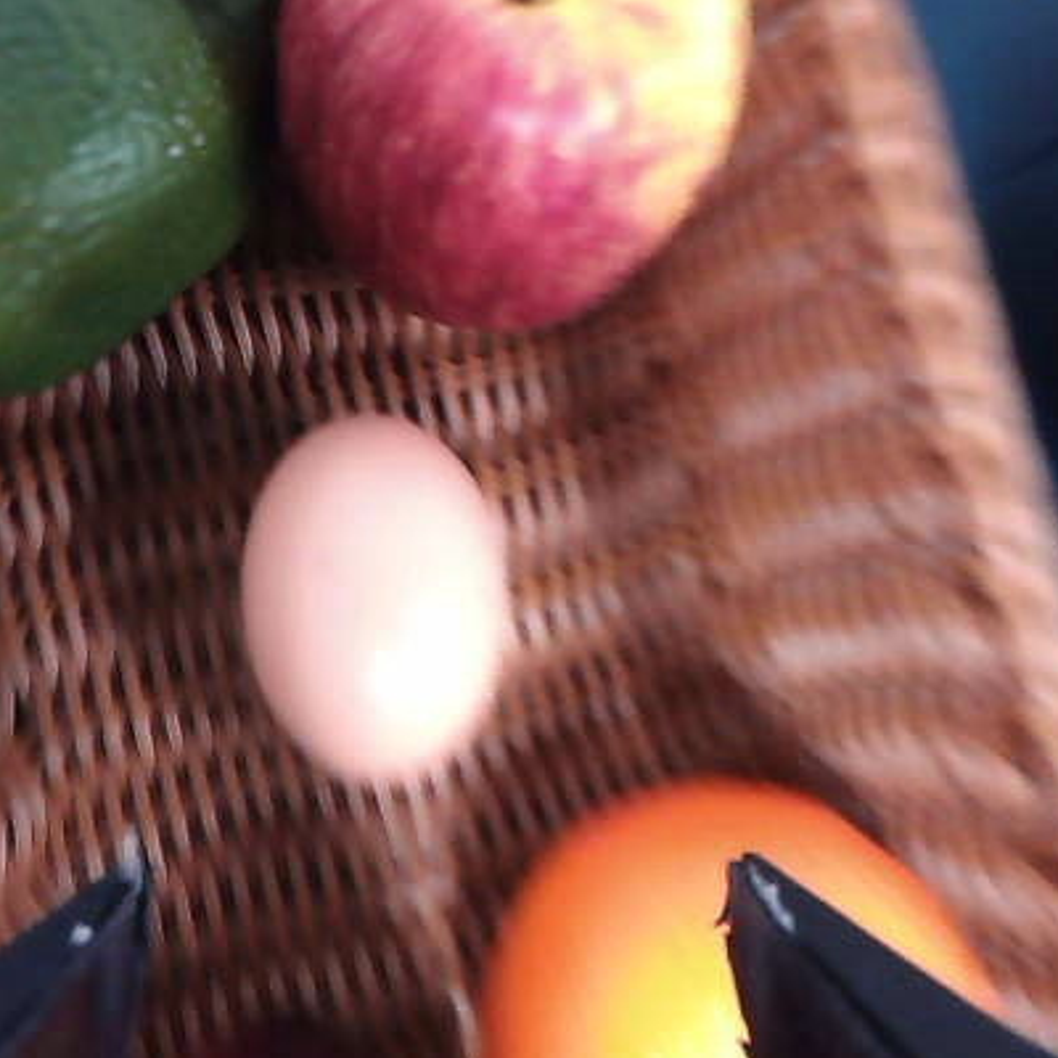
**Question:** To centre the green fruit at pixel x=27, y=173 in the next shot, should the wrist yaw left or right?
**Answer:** Left

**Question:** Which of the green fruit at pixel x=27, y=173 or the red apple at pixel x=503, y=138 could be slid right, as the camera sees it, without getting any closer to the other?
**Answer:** The red apple

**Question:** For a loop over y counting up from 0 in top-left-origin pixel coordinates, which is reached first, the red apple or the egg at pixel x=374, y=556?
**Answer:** The red apple

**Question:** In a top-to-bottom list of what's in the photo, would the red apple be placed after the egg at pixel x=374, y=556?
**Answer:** No

